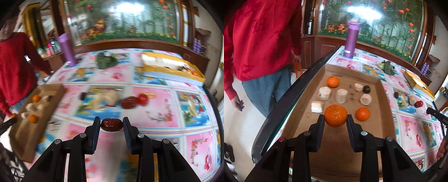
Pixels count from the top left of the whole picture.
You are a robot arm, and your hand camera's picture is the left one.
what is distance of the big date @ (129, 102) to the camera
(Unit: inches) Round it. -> approximately 8 inches
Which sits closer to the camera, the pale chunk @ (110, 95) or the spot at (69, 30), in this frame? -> the pale chunk @ (110, 95)
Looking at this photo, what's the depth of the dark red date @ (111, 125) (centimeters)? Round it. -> approximately 12 centimeters
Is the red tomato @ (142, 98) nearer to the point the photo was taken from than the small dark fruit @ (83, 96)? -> yes
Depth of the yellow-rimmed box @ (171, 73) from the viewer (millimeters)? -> approximately 232 millimeters
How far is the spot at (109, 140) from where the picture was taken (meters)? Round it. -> approximately 0.16 meters
